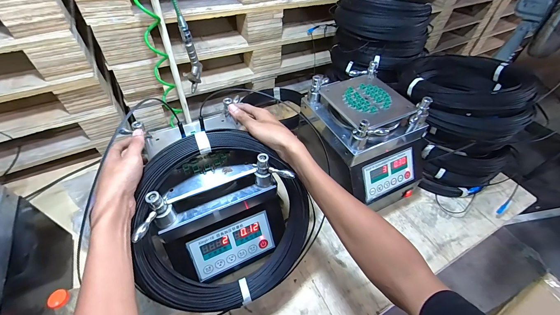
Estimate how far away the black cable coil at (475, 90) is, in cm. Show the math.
Edges: (397, 79), (537, 94)
Real size: about 38.7 cm
Apparent size = sqrt((537 - 397)^2 + (94 - 79)^2) = 141 px
Focal length: about 250 px
Distance = focal length * real size / apparent size = 250 * 38.7 / 141 = 68.6 cm
